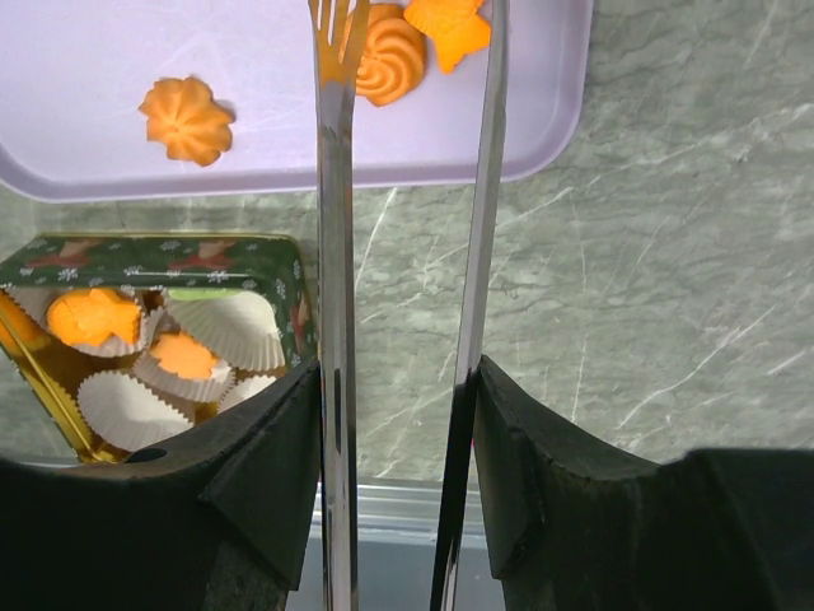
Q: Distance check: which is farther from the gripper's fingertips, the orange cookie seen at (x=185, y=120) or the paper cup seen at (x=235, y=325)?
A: the paper cup
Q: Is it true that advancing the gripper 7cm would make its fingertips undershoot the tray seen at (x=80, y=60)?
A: yes
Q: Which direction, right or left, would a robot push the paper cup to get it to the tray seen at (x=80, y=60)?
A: left
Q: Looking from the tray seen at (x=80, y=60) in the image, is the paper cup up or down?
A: down
